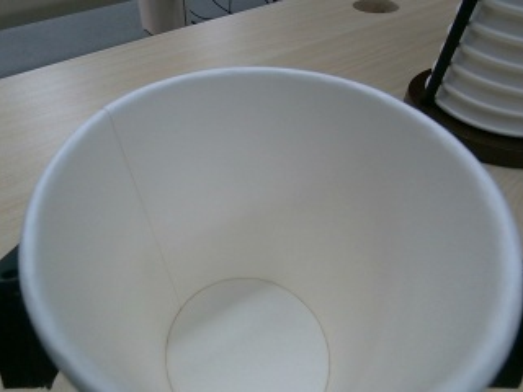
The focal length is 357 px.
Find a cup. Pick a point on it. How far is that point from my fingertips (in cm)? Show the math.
Where the fingertips would meet: pixel (244, 219), depth ≈ 11.4 cm
Cup: pixel (258, 245), depth ≈ 13.0 cm
Ahead = object depth − fingertip depth = 13.0 − 11.4 = 1.6 cm
Right of the fingertips ≈ 0.7 cm
Down from the fingertips ≈ 1.1 cm
Distance = √(ahead² + right² + down²) = √(1.6² + 0.7² + 1.1²) = 2.1 cm
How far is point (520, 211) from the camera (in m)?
0.18
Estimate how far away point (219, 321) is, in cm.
14.0
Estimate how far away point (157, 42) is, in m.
0.36
